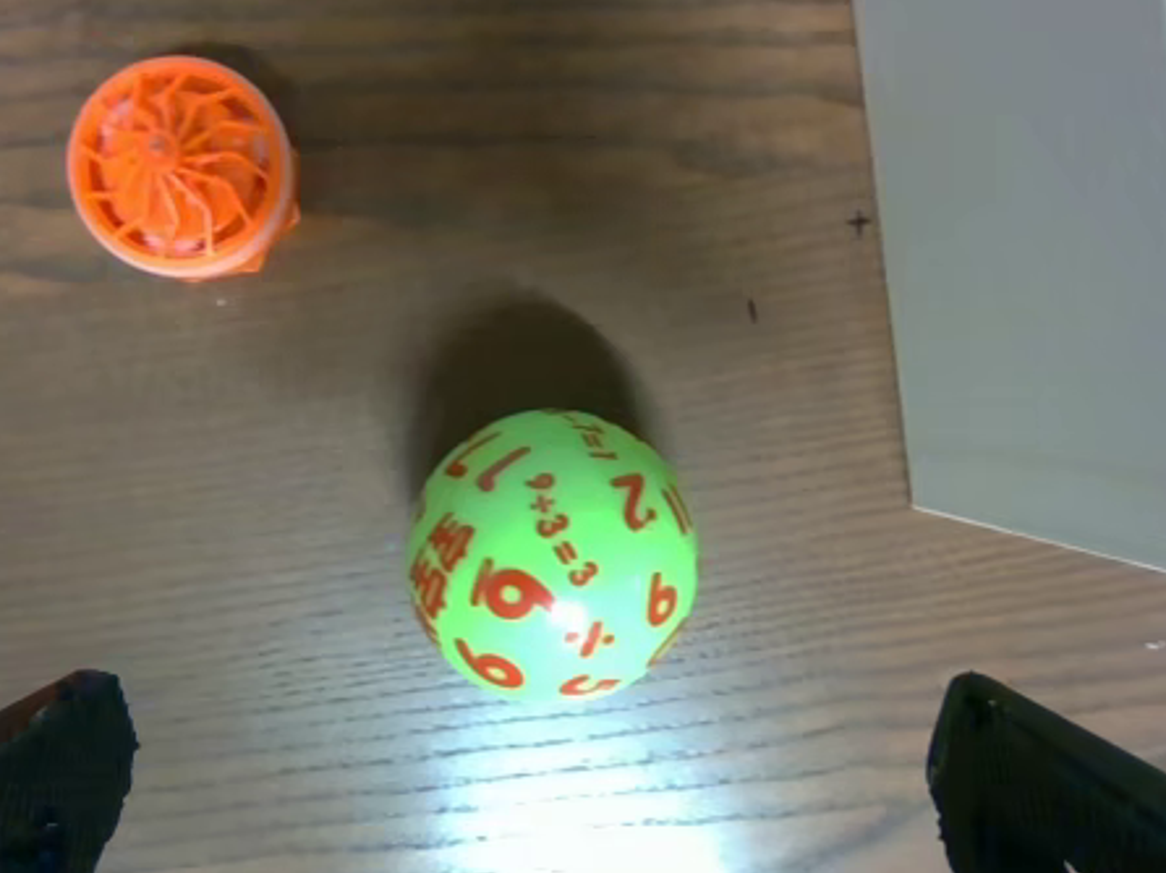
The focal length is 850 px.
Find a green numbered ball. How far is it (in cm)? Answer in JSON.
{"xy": [552, 558], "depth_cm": 16.6}
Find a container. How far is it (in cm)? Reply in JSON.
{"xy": [1033, 260], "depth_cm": 17.1}
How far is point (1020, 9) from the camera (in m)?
0.165
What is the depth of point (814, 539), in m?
0.236
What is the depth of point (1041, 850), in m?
0.077
